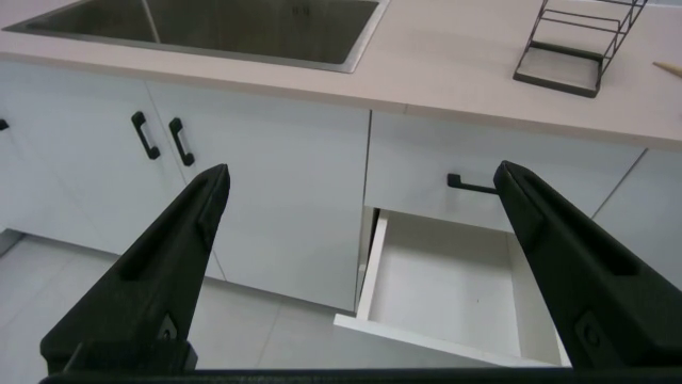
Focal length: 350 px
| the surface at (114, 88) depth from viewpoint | 611 millimetres. |
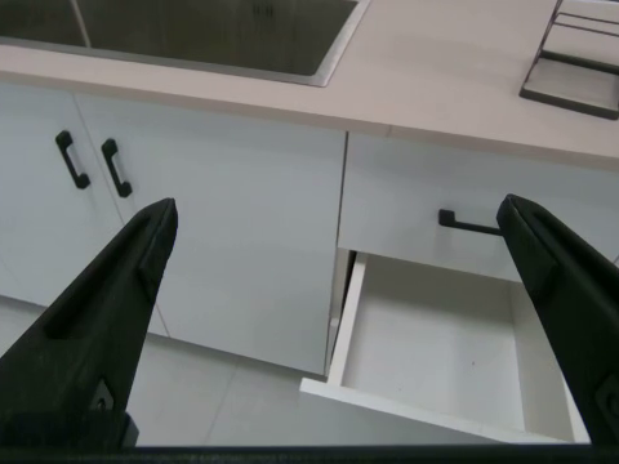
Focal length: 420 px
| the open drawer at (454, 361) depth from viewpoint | 727 millimetres. |
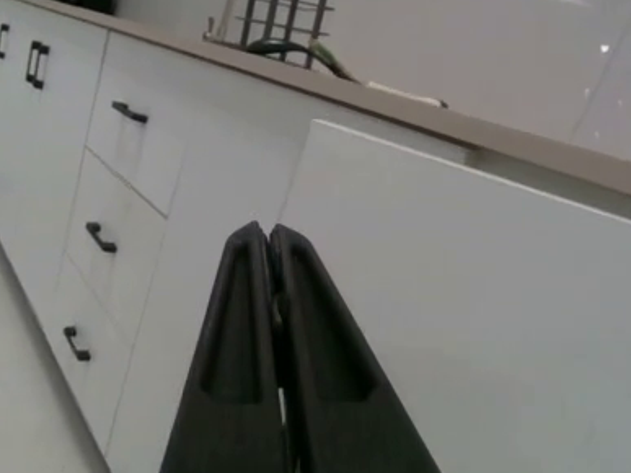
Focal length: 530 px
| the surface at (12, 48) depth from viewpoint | 1391 millimetres. |
